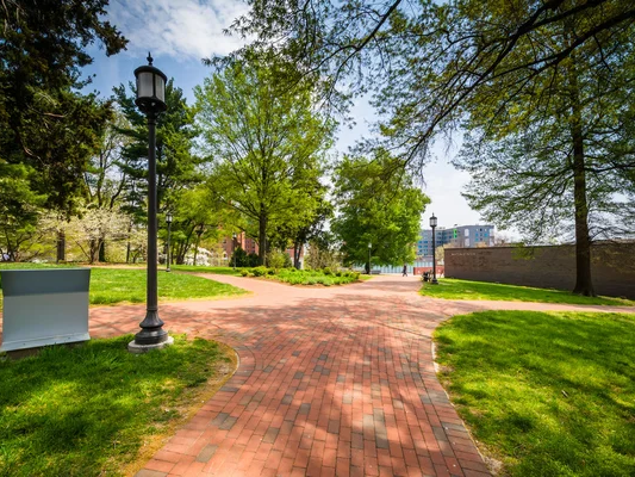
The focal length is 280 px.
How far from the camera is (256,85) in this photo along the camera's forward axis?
5.35m

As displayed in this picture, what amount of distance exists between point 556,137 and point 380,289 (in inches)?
345

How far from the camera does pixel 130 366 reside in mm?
3345

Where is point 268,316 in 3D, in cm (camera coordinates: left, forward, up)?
(116, 655, -182)

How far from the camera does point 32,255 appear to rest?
24.5 meters

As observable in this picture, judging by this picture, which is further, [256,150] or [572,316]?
[256,150]

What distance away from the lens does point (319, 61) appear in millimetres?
4753

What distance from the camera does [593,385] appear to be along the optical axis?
3739 mm

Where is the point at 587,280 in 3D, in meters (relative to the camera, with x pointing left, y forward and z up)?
(-13.12, 14.31, -2.05)

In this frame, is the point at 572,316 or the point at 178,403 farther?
the point at 572,316

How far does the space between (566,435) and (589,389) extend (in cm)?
156

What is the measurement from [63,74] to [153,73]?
539 centimetres

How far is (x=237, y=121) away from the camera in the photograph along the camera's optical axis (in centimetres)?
1725

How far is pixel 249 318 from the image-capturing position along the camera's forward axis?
6.25 metres

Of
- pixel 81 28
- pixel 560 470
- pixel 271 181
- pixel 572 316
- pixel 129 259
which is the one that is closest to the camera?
pixel 560 470

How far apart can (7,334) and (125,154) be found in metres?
26.8

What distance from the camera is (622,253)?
14458 mm

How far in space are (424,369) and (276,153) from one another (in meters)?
16.3

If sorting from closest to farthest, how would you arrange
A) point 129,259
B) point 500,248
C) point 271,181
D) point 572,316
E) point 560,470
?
point 560,470 → point 572,316 → point 271,181 → point 500,248 → point 129,259

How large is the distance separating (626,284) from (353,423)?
75.7 ft

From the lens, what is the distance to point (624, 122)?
242 inches

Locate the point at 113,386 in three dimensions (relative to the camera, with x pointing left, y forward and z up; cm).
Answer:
(216, 289, -156)
